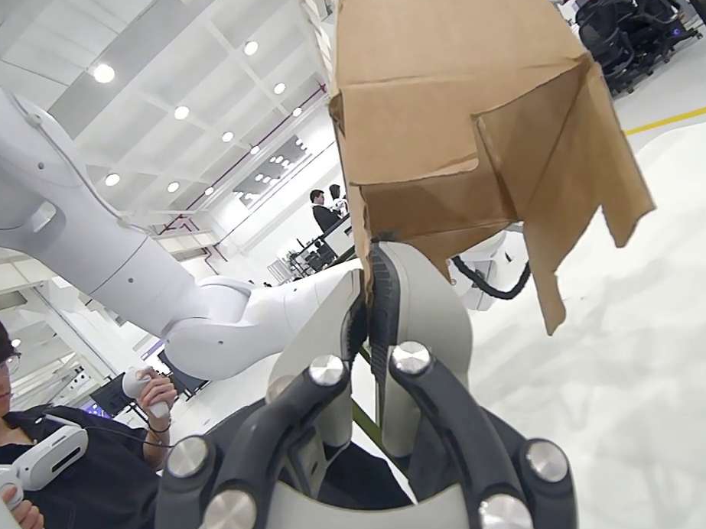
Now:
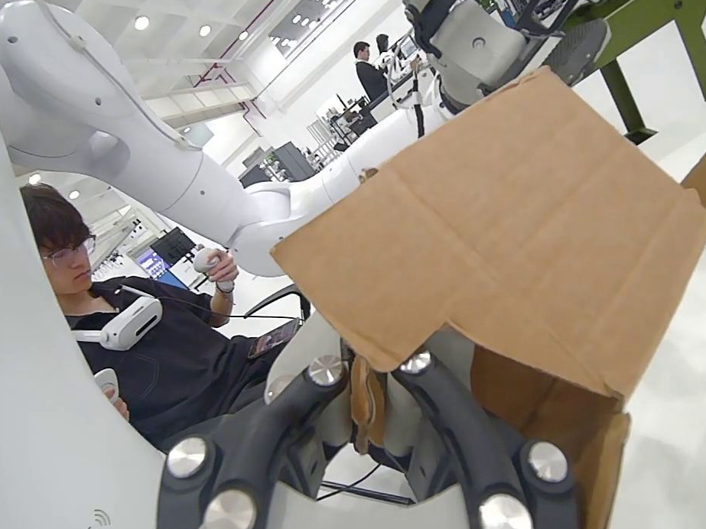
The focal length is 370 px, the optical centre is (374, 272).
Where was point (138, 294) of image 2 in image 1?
[61, 423]
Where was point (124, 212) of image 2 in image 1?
[66, 360]
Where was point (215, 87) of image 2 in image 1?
[179, 235]
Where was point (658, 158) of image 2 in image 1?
hidden
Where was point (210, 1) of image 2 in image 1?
[180, 163]
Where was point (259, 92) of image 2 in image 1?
[222, 238]
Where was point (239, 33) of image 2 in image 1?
[205, 189]
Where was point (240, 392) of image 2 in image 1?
out of view
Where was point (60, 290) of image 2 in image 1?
out of view
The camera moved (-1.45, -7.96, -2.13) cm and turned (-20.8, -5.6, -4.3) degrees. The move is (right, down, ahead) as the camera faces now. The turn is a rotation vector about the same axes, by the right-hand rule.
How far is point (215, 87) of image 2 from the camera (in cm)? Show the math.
Match in image 1: (179, 235)
Lens distortion: small
With the camera's turn undone = (179, 235) rotated by (20.8, 5.6, 4.3) degrees = (213, 78)
Disparity in y = 78 - 87 = -9 px, too small to triangulate
Estimated depth ≈ 581.8 cm
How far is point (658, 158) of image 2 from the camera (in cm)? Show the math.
Match in image 1: hidden, so can't triangulate
Estimated depth ≈ 47.2 cm
